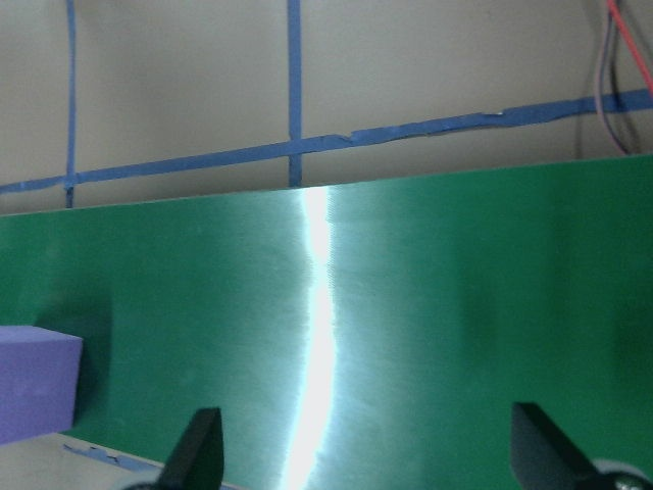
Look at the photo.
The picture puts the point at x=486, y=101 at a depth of 0.262 m.
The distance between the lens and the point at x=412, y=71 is 0.284 m.
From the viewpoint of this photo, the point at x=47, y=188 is 0.476 m away.
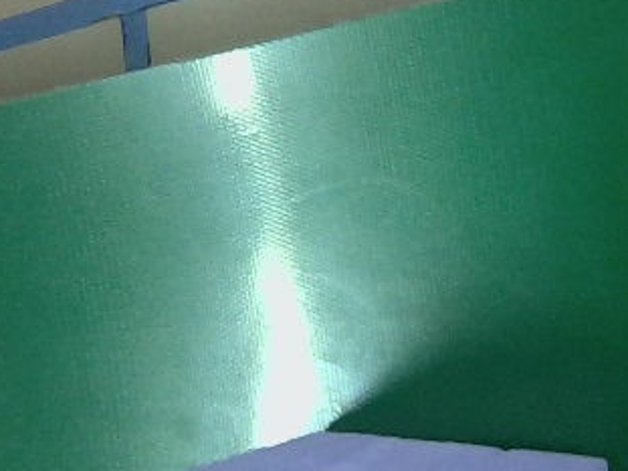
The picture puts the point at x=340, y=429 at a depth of 0.189 m.
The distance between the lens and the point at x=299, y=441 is 0.181 m.
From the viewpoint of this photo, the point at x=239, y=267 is 0.199 m away.
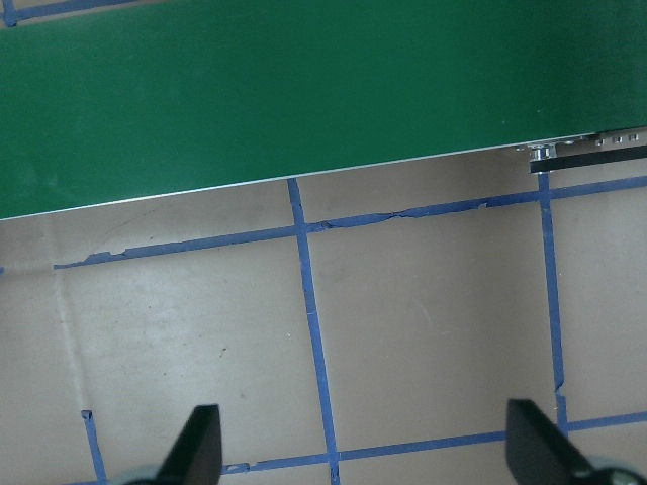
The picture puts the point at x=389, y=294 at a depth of 0.470 m.
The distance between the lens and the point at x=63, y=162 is 0.386 m.
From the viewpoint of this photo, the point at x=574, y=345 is 0.474 m away.
